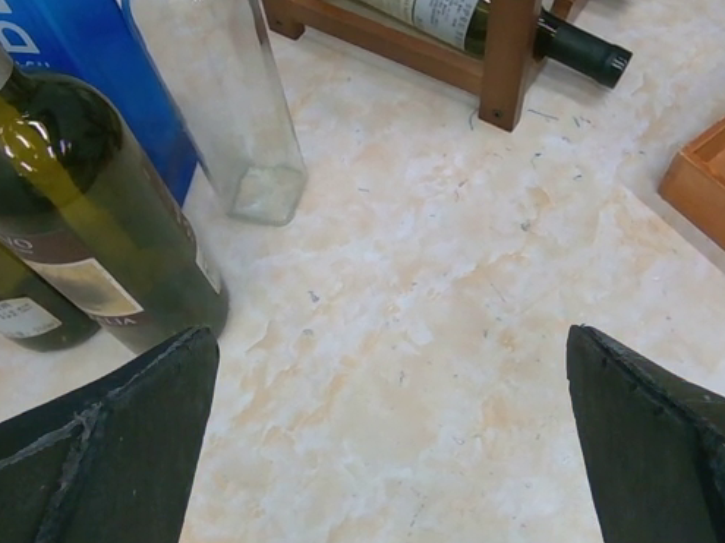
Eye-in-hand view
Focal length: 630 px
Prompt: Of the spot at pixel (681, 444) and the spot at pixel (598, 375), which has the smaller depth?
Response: the spot at pixel (681, 444)

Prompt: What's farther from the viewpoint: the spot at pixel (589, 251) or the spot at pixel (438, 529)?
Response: the spot at pixel (589, 251)

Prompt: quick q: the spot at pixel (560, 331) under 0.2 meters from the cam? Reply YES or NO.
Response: NO

